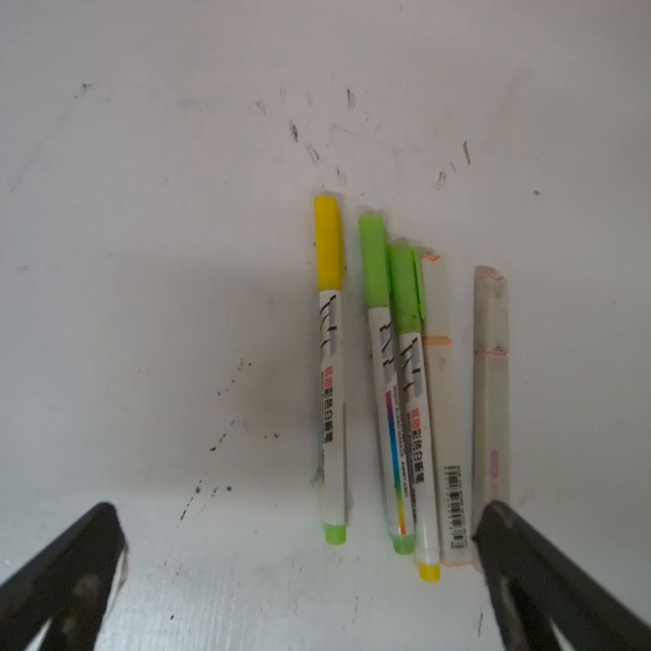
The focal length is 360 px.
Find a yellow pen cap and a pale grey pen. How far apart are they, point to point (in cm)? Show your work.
Yellow pen cap: pixel (329, 242), depth ≈ 16.8 cm
Pale grey pen: pixel (492, 395), depth ≈ 17.8 cm
Offset across the image ≈ 10.5 cm
Depth offset = 17.8 - 16.8 = 1.0 cm
Total distance = √(offset across the image² + depth offset²) = √(10.5² + 1.0²) = 10.5 cm
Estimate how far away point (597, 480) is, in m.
0.19
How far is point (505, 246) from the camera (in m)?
0.20
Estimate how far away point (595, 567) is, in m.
0.18
